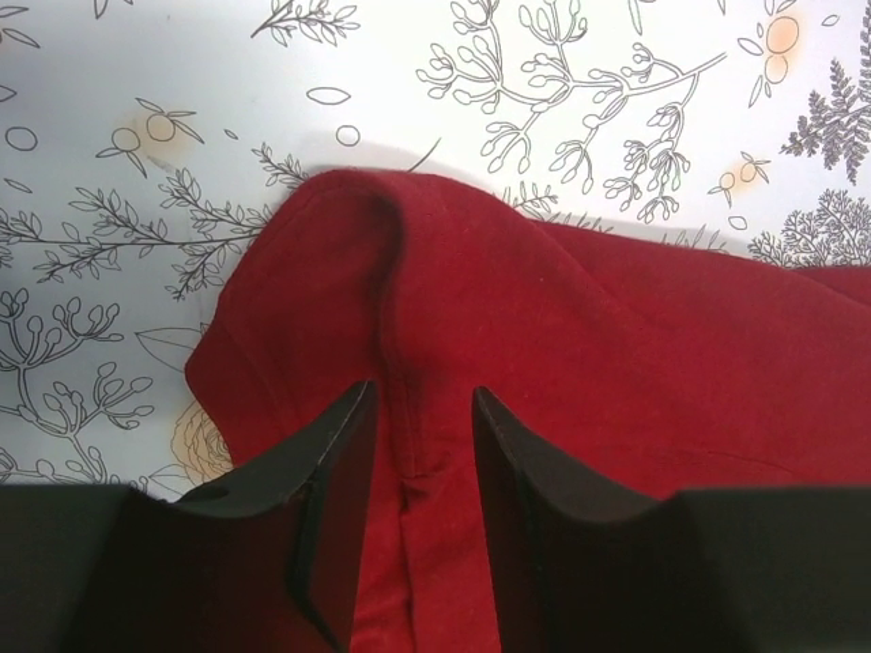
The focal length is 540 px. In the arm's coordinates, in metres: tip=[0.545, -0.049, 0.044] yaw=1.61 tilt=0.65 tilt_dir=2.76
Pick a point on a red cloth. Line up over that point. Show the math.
Red cloth: at (678, 367)
Spot straight below the gripper: (406, 377)
Gap right in the picture: about 0.103 m
Gap up in the picture: about -0.008 m
Picture right, in the arm's axes = (cos(yaw), sin(yaw)) = (cos(1.61), sin(1.61)) = (-0.039, 0.999)
Picture up, in the arm's axes = (-sin(yaw), cos(yaw)) = (-0.999, -0.039)
Move = gap right * picture right + gap up * picture up = 0.103 * (-0.039, 0.999) + (-0.008) * (-0.999, -0.039) = (0.004, 0.103) m
Goal = tip + move = (0.545, -0.049) + (0.004, 0.103) = (0.549, 0.054) m
Distance to move = sqrt(0.004^2 + 0.103^2) = 0.103 m
Lined up already (within 0.02 m)? 0.103 >= 0.02, so no
